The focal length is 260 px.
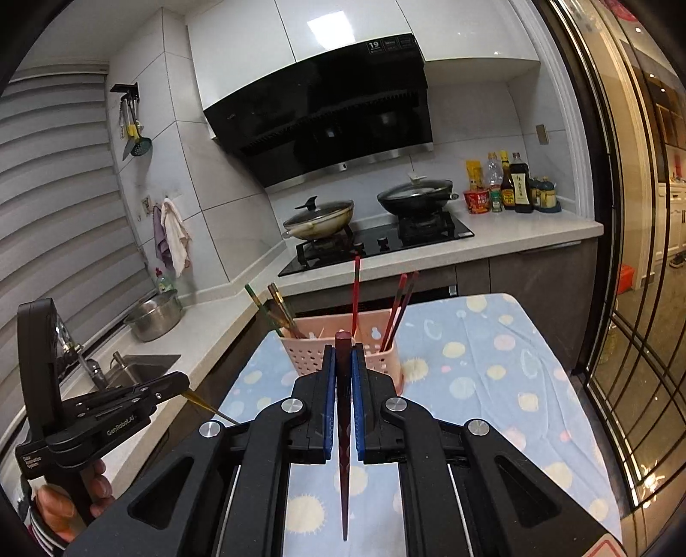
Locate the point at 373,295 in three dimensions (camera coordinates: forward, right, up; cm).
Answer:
(89.4, 9.7, -2.7)

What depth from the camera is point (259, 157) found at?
1.14m

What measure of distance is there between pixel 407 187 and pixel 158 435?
1131 millimetres

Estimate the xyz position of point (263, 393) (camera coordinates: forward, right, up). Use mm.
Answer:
(518, -174, -225)

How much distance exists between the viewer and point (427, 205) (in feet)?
3.08

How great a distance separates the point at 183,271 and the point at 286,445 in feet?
3.80

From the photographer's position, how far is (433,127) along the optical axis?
1.09 metres

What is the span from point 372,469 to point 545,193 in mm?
1176

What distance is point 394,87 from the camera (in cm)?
76.7

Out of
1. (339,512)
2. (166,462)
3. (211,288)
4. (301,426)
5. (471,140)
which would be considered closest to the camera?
(166,462)

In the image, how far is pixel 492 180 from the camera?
1094 millimetres

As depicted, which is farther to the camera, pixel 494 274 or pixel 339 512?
pixel 494 274

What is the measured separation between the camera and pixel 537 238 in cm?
69.3

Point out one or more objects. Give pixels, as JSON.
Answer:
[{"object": "dark red chopstick", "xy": [343, 450]}]

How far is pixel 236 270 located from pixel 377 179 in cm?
80.4

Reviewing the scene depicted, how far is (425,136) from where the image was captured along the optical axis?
40.98 inches

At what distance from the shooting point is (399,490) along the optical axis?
268 millimetres

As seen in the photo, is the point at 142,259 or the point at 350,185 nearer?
the point at 142,259
